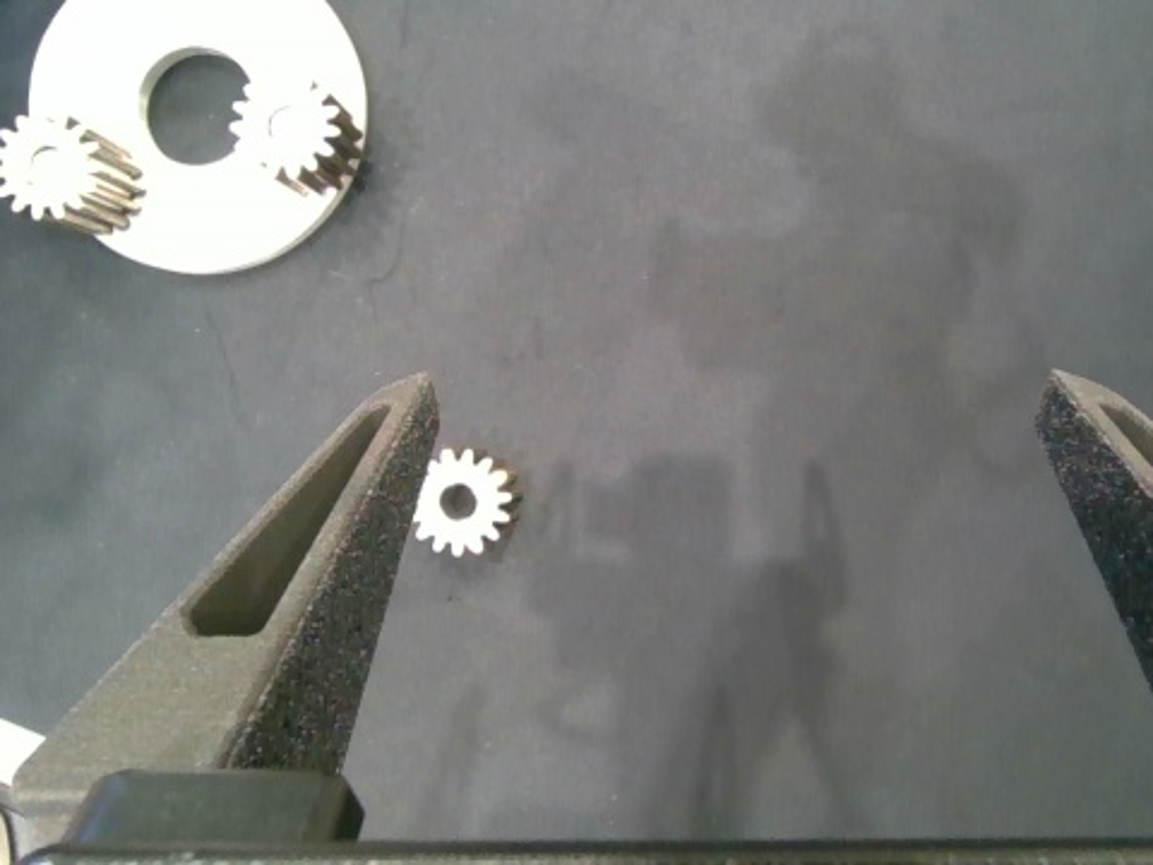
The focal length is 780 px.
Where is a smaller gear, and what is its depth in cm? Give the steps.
Position in the image: (467, 503)
Edge pixels: (454, 556), (478, 460)
Size in pixels = sqrt((478 - 454)^2 + (556 - 460)^2) = 99 px
True size ≈ 3.8 cm
Distance = focal length * true size / size in pixels = 780 * 3.8 / 99 = 29.9 cm
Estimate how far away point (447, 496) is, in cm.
30.7
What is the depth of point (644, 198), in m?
0.328
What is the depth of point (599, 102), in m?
0.328
